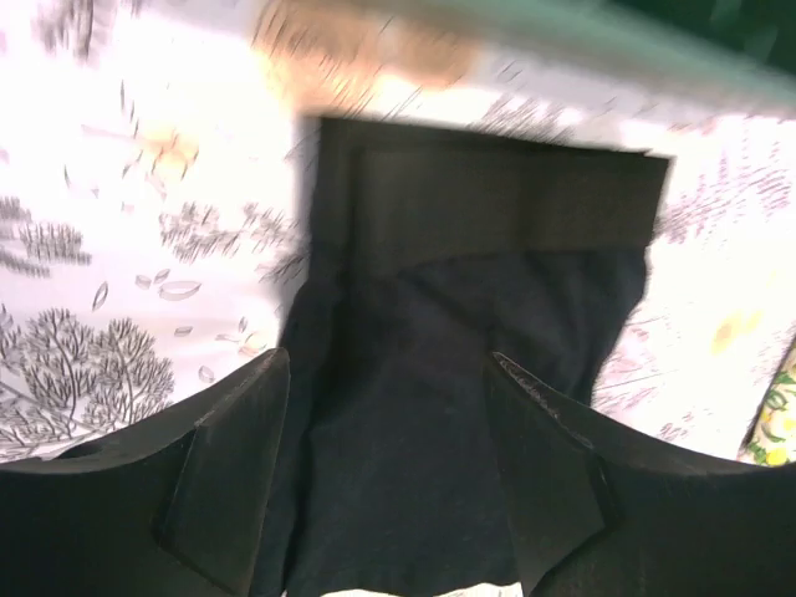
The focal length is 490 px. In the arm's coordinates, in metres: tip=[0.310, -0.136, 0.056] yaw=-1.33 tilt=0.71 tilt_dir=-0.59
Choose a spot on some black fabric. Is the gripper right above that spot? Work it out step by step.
Black fabric: pixel (463, 245)
Where the gripper would land: (343, 328)
Gap right in the image ≈ 0.046 m
Gap up in the image ≈ 0.024 m
Image right, in the arm's axes = (cos(yaw), sin(yaw)) = (cos(-1.33), sin(-1.33)) = (0.238, -0.971)
Image up, in the arm's axes = (-sin(yaw), cos(yaw)) = (0.971, 0.238)
Move = gap right × image right + gap up × image up = 0.046 × (0.238, -0.971) + 0.024 × (0.971, 0.238) = (0.034, -0.039) m
New position = tip + move = (0.310, -0.136) + (0.034, -0.039) = (0.344, -0.175) m
Distance to move = √(0.034² + (-0.039)²) = 0.052 m
Lined up (within 0.02 m)? 0.052 ≥ 0.02, so no
